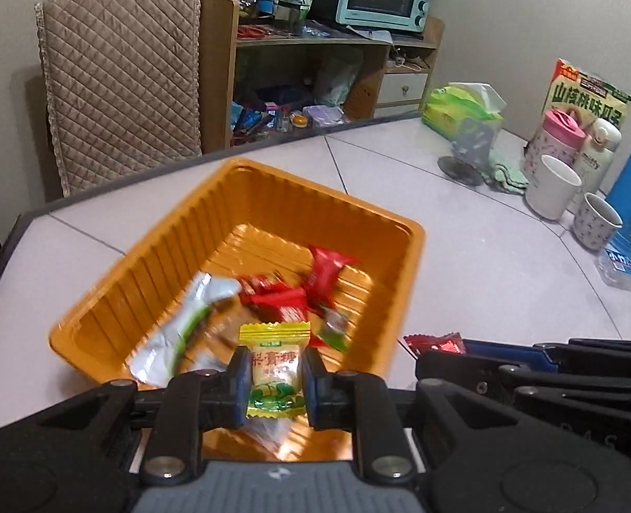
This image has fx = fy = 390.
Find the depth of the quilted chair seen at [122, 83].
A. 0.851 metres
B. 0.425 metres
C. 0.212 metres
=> A.
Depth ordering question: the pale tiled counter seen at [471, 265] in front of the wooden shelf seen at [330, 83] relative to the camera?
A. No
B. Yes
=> B.
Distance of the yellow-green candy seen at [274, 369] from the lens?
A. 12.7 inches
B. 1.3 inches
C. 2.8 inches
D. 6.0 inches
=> D.
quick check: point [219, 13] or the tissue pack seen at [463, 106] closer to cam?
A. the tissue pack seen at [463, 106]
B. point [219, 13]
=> A.
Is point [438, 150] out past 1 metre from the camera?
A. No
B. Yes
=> A.
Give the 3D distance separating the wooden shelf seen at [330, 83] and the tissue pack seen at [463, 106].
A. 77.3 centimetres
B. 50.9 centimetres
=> A.
